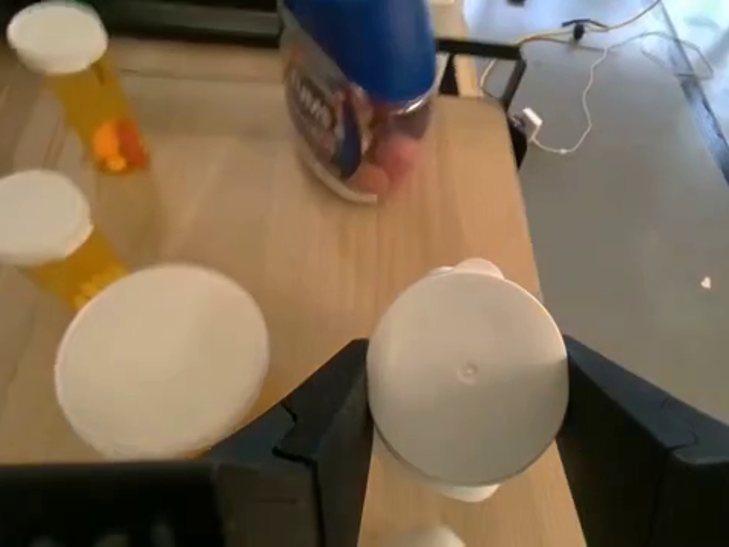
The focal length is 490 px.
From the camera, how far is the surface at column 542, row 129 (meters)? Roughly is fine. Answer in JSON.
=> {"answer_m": 1.67}
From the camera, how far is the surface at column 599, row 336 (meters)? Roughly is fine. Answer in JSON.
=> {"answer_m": 1.30}
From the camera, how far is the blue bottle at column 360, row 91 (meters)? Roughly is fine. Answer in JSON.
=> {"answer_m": 0.16}
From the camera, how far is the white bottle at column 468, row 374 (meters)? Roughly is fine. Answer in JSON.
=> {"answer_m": 0.09}
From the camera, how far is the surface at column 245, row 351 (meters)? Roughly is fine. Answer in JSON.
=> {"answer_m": 0.12}
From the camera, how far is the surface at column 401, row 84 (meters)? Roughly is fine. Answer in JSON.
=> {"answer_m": 0.16}
